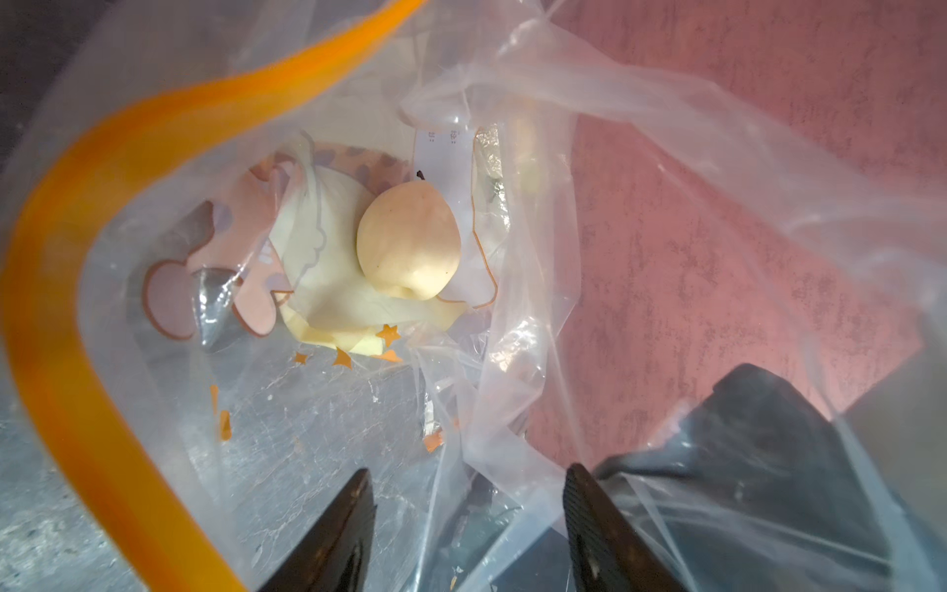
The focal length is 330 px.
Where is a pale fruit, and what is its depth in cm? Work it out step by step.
Location: (409, 237)
Edge pixels: (359, 262), (457, 225)
Apparent size = √((457 − 359)² + (262 − 225)²) = 105 px
True size ≈ 7.3 cm
Distance = focal length × true size ÷ apparent size = 330 × 7.3 ÷ 105 = 22.9 cm
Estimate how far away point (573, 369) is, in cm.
65.8
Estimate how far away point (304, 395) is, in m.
0.216
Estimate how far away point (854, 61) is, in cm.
44.0
